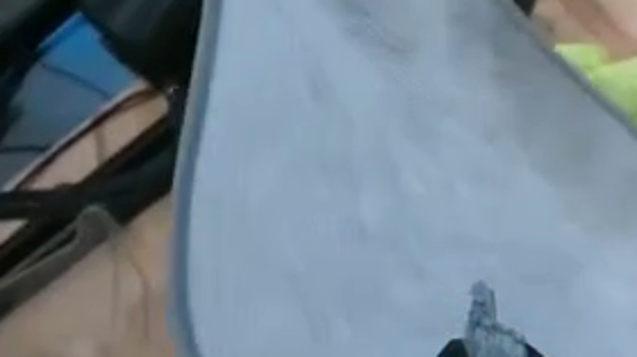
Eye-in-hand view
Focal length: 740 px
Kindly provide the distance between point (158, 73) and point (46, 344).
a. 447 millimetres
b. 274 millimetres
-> b
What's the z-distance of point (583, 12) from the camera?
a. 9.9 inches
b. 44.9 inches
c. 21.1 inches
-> c
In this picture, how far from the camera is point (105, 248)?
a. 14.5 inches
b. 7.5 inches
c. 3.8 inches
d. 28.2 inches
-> d
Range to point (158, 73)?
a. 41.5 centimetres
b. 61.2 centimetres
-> b
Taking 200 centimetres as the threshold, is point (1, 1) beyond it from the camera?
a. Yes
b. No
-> b
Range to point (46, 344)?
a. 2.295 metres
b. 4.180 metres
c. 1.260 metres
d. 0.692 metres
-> d
